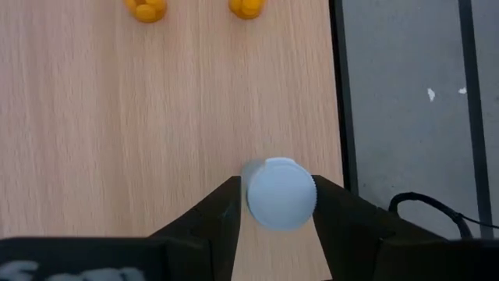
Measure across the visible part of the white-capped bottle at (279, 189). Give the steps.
True span: about 2.9 cm
Edges: (276, 158), (284, 231)
Span in pixels = sqrt((284 - 276)^2 + (231 - 158)^2) = 73 px
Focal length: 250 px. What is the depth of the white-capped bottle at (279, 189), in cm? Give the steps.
Depth = focal length * true span / span in pixels = 250 * 2.9 / 73 = 9.9 cm
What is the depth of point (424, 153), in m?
1.11
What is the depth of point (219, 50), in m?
0.15
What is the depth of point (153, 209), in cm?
14.1
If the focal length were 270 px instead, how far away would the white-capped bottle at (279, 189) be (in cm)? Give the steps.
Depth = focal length * true span / span in pixels = 270 * 2.9 / 73 = 10.7 cm
